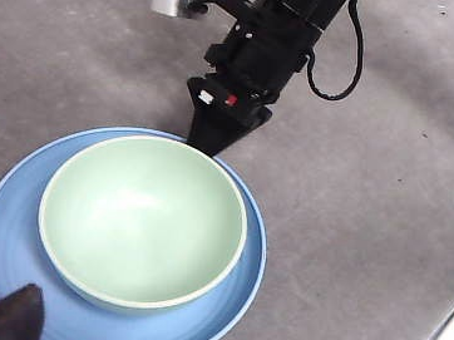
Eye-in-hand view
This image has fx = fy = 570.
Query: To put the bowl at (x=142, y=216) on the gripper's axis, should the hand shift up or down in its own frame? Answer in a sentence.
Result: In gripper coordinates, the vertical direction toward the bowl at (x=142, y=216) is down.
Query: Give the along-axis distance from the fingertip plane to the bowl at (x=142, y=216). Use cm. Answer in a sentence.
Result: The remaining forward travel before the fingers are even with the bowl at (x=142, y=216) is 29.6cm.
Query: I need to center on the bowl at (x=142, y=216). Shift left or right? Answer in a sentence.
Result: The lateral correction needed for the bowl at (x=142, y=216) is to the left.
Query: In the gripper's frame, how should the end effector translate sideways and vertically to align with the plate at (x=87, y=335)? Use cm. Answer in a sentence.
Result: The sideways and vertical offset from the gripper's axis to the plate at (x=87, y=335) is 11.3cm to the left and 17.1cm down.
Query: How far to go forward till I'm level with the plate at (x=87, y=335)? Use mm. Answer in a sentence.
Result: Projected onto the approach axis, the distance from the fingertips to the plate at (x=87, y=335) comes to 209mm.
